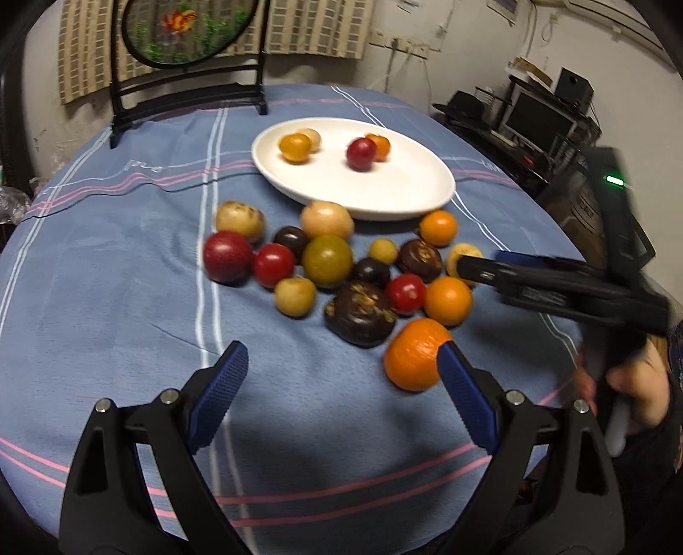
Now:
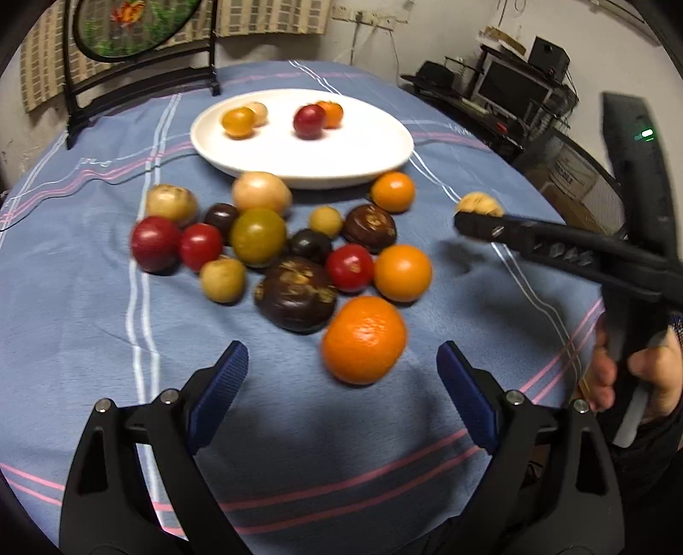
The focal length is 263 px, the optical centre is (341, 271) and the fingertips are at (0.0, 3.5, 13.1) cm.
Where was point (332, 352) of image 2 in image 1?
[394, 363]
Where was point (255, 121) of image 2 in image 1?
[310, 148]
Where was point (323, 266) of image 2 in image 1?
[384, 291]
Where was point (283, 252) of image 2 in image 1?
[350, 276]
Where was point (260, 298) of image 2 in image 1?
[331, 314]
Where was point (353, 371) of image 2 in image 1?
[411, 379]
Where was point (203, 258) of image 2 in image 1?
[277, 275]
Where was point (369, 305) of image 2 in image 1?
[426, 325]
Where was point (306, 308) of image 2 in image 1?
[374, 326]
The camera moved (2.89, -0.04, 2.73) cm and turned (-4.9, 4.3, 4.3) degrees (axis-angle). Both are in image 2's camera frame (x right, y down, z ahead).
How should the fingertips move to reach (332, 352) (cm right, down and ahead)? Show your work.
Match in image 1: (394, 363)
Lens distortion: too large to triangulate
Depth by eye ≈ 11.8 cm
Right of the camera ≈ -0.4 cm
Down from the camera ≈ 3.8 cm
From the fingertips = (right, down, depth) − fingertips = (-0.4, 3.8, 11.8) − (0.0, 3.5, 13.1) = (-0.4, 0.3, -1.3) cm
Is that point where the fingertips would close? yes
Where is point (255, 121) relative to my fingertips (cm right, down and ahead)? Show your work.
Match in image 1: (310, 148)
Lens distortion: too large to triangulate
Depth by eye ≈ 25.8 cm
Right of the camera ≈ -10.0 cm
Down from the camera ≈ -17.4 cm
From the fingertips = (right, down, depth) − fingertips = (-10.0, -17.4, 25.8) − (0.0, 3.5, 13.1) = (-10.0, -20.9, 12.7) cm
Is that point where the fingertips would close? no
